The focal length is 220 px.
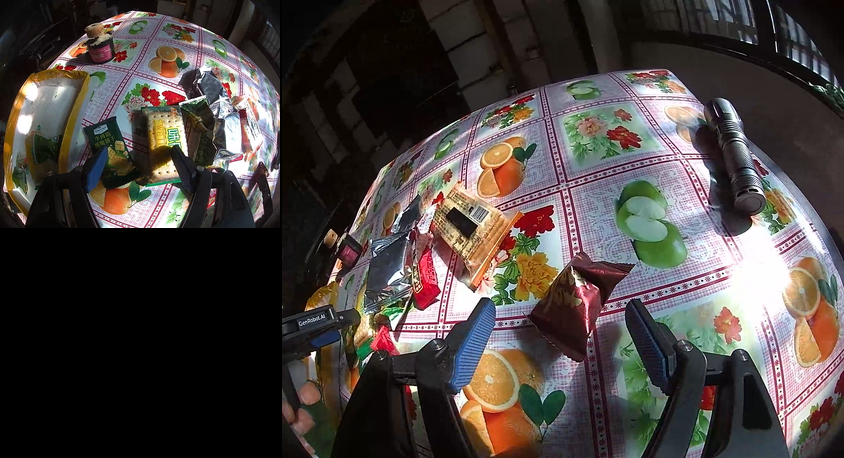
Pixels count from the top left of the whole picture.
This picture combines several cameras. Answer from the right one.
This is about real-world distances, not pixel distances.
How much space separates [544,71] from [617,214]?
208.5 centimetres

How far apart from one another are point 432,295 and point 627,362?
16.7 cm

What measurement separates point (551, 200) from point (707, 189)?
0.493 feet

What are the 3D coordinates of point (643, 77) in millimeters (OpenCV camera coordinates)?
(138, -275, 259)

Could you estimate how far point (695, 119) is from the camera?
207mm

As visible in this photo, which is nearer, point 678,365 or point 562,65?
point 678,365

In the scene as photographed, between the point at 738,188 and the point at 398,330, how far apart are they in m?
0.351

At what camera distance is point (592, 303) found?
0.374 ft

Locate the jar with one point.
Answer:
[347,248]

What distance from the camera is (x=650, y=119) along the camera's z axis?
213 mm

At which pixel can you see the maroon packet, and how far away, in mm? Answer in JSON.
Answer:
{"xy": [579, 303], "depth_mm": 113}

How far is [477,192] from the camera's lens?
0.238m

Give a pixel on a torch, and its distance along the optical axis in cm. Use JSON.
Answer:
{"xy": [735, 155], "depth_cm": 13.9}

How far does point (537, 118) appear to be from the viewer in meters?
0.259

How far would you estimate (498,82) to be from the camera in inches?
64.94

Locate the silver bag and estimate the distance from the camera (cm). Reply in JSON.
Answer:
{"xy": [387, 271], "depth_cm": 16.1}

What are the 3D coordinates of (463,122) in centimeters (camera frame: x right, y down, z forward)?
(-18.6, -23.5, 34.2)

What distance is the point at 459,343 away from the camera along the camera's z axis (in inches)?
2.88

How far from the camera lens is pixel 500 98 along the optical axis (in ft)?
5.944

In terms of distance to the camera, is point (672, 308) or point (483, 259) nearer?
point (672, 308)

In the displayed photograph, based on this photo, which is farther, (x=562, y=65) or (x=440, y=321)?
(x=562, y=65)
